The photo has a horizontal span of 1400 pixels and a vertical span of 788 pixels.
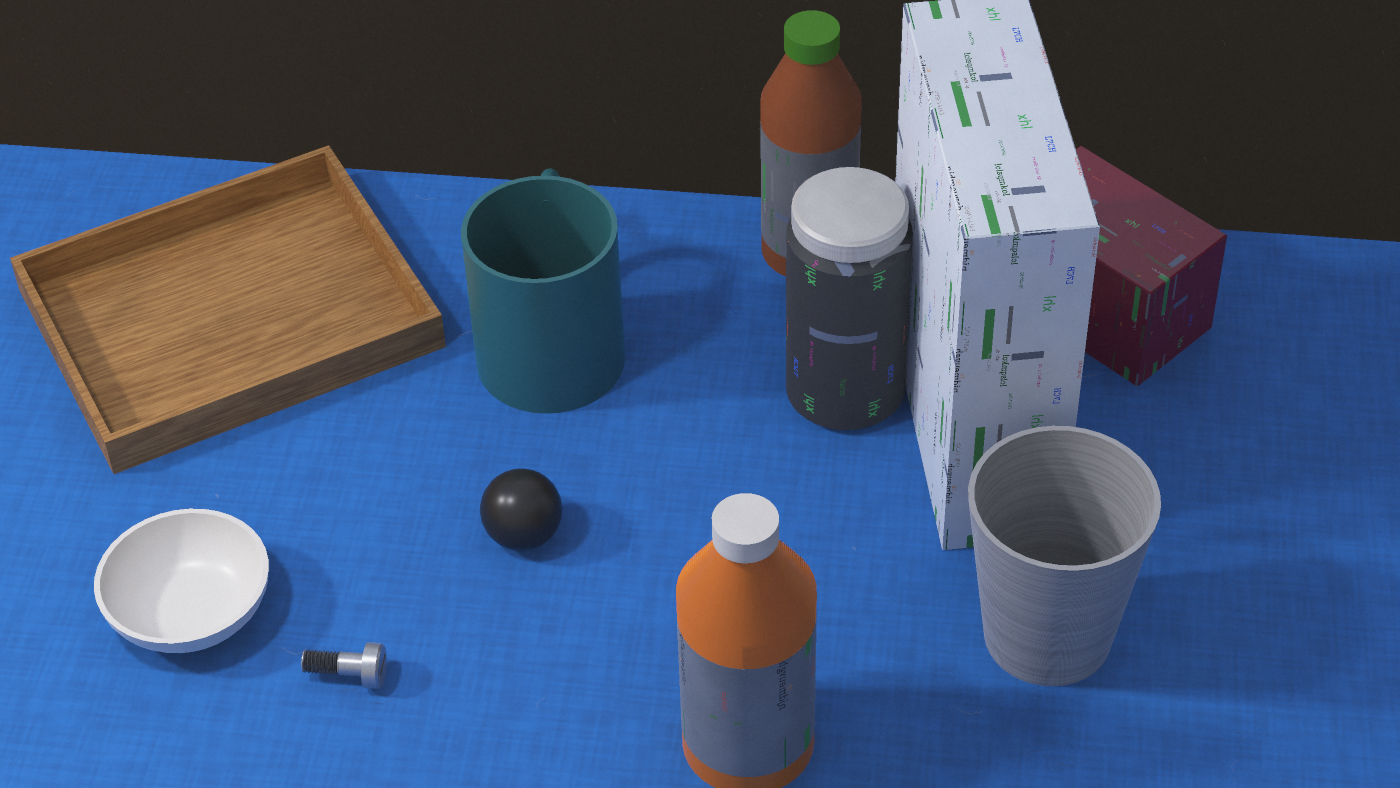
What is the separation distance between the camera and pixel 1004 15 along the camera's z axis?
1.328m

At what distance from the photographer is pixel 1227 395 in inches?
57.19

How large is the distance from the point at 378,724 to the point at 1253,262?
0.574 meters

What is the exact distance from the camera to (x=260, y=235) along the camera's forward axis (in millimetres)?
1552

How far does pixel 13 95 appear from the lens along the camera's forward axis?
6.790ft

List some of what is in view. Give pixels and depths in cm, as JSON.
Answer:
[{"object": "mug", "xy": [545, 319], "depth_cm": 140.1}, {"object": "jar", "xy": [847, 298], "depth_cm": 136.0}]

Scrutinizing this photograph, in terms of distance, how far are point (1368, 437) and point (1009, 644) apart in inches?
10.34

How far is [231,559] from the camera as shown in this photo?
4.510 feet

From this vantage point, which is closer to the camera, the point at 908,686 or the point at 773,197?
the point at 908,686

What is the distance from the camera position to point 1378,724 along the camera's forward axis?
4.265 feet

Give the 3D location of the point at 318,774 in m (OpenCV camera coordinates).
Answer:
(-0.186, 0.185, 1.293)

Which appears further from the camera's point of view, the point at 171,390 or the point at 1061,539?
the point at 171,390

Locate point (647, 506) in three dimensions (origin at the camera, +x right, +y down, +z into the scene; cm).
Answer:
(-2.8, 6.0, 140.7)

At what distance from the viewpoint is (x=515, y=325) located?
1.407 metres

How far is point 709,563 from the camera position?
119.5 cm

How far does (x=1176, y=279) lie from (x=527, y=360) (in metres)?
0.350

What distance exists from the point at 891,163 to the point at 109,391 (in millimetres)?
736
